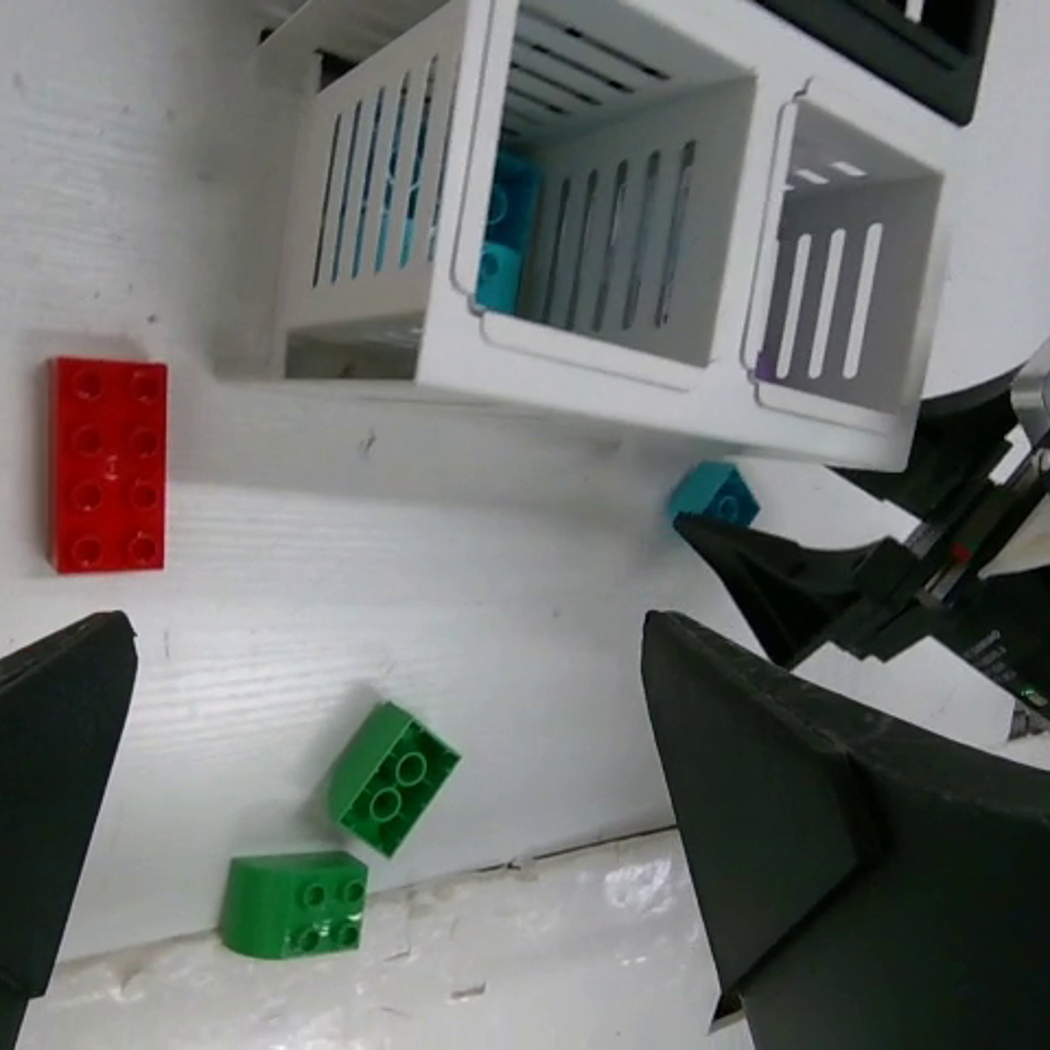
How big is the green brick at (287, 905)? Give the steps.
Physical size ≈ 5.1 cm
Endpoints: (224, 910), (364, 901)
Size in pixels = sqrt((364 - 224)^2 + (910 - 901)^2) = 140 px
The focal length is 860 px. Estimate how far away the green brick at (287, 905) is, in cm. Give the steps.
Depth = focal length * physical size / size in pixels = 860 * 5.1 / 140 = 31.3 cm
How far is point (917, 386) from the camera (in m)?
0.269
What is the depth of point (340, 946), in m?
0.314
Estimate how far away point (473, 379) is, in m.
0.183
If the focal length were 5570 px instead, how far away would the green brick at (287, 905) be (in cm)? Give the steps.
Depth = focal length * physical size / size in pixels = 5570 * 5.1 / 140 = 202.9 cm
